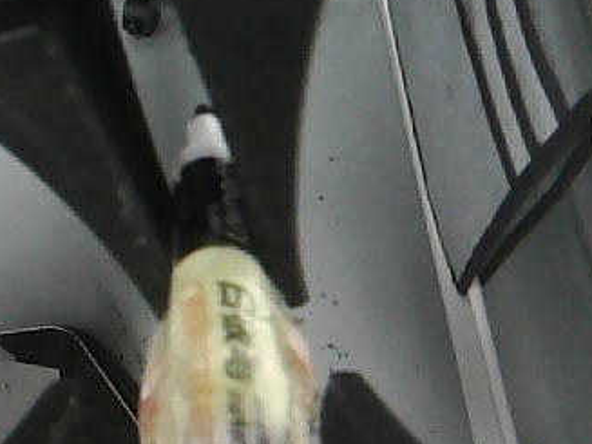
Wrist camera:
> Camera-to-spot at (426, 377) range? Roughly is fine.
108 cm.
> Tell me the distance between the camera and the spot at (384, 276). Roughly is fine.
112 cm.
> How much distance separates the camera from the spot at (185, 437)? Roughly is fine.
11 cm.
